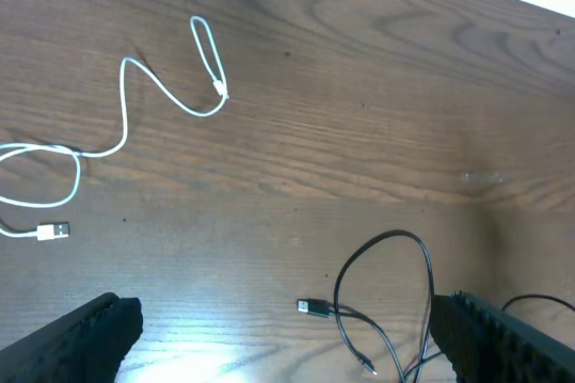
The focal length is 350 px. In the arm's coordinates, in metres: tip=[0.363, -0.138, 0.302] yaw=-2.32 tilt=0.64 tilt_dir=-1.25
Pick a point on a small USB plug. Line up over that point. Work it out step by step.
Small USB plug: at (48, 230)
Going straight down, the gripper lands at: (190, 245)
Offset right in the image ≈ -0.138 m
Offset up in the image ≈ 0.015 m
Image right, in the arm's axes = (cos(yaw), sin(yaw)) = (cos(-2.32), sin(-2.32)) = (-0.681, -0.732)
Image up, in the arm's axes = (-sin(yaw), cos(yaw)) = (0.732, -0.681)
Move = offset right × image right + offset up × image up = -0.138 × (-0.681, -0.732) + 0.015 × (0.732, -0.681) = (0.105, 0.091) m
New position = tip + move = (0.363, -0.138) + (0.105, 0.091) = (0.468, -0.047) m
Distance to move = √(0.105² + 0.091²) = 0.139 m
Already lined up (within 0.02 m)? 0.139 ≥ 0.02, so no
